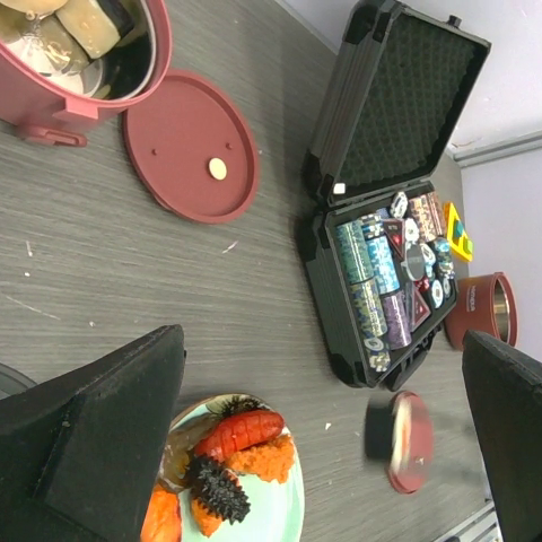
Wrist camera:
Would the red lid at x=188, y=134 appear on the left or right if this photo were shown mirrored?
Right.
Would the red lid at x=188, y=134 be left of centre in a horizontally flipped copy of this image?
No.
